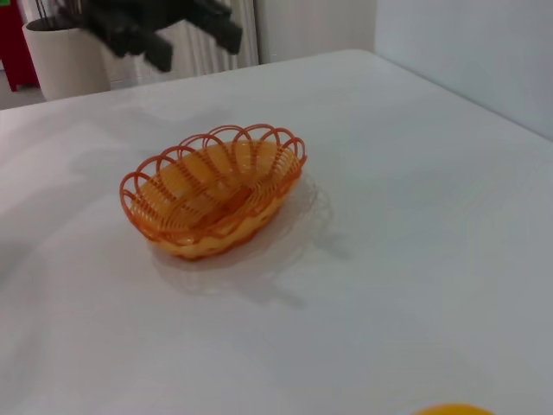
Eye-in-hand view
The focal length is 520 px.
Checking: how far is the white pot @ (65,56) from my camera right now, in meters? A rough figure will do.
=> 1.82 meters
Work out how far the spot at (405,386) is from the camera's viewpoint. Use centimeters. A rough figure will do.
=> 29 centimeters
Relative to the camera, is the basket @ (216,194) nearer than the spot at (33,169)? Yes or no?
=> Yes
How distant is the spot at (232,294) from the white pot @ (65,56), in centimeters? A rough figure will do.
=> 173 centimeters
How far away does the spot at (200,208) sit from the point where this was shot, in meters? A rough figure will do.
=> 0.45 meters
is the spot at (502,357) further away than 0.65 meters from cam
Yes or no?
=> No
